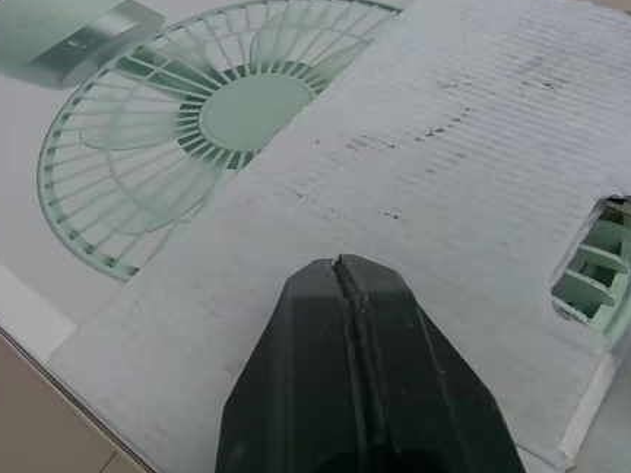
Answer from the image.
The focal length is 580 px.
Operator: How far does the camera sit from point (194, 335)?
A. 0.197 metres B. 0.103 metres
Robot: B.
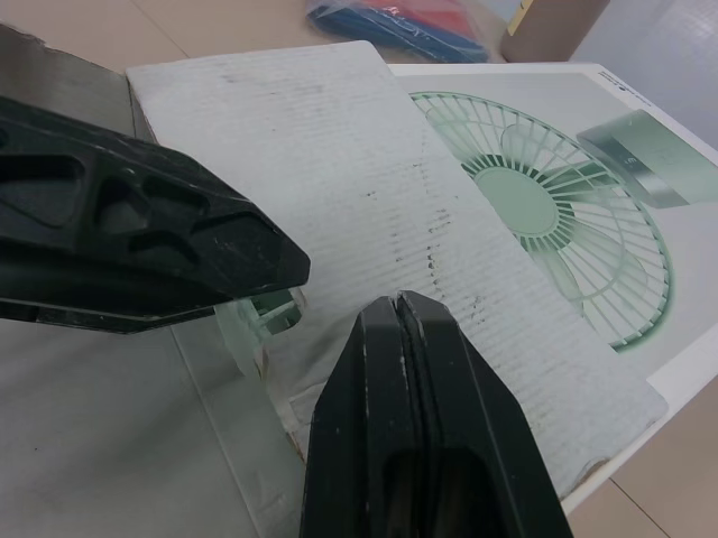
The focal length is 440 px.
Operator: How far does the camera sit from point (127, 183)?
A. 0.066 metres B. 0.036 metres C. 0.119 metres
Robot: A.
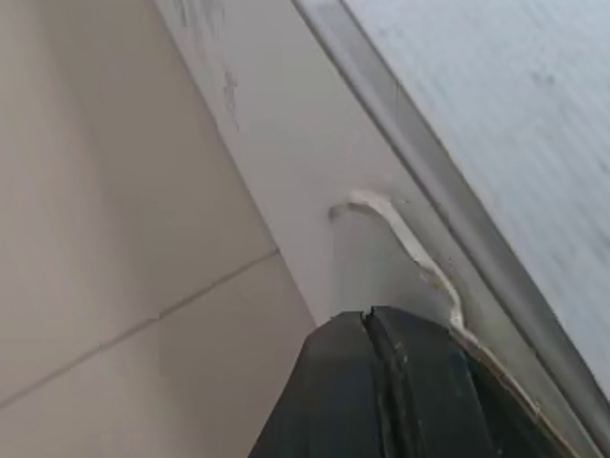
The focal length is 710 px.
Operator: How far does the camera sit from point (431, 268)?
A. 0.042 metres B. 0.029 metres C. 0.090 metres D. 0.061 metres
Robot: C.
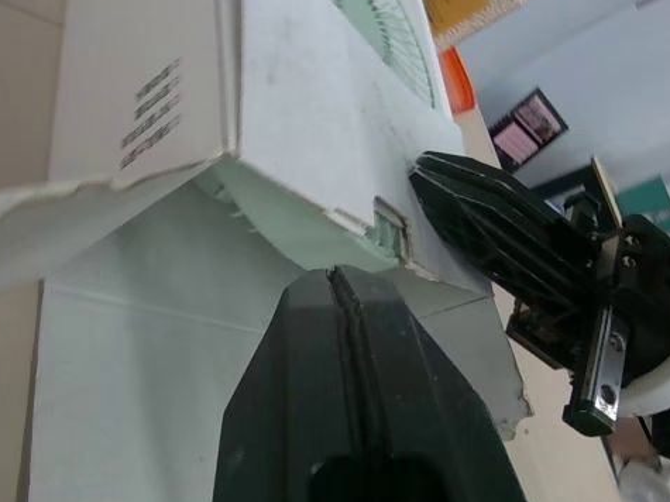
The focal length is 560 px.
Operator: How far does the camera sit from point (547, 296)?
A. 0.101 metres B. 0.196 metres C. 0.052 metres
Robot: B.
